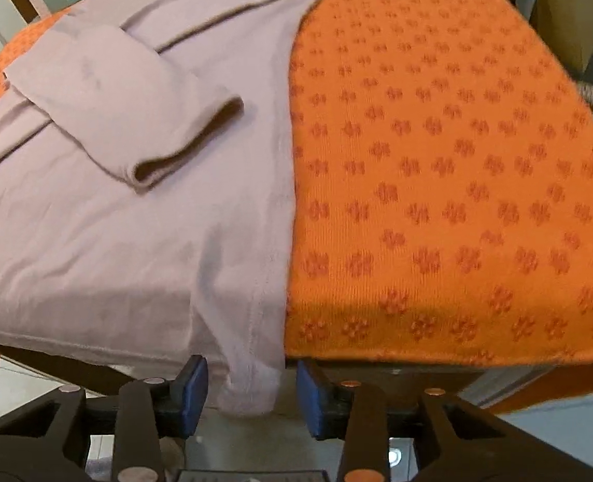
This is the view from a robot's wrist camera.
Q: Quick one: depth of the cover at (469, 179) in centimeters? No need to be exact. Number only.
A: 18
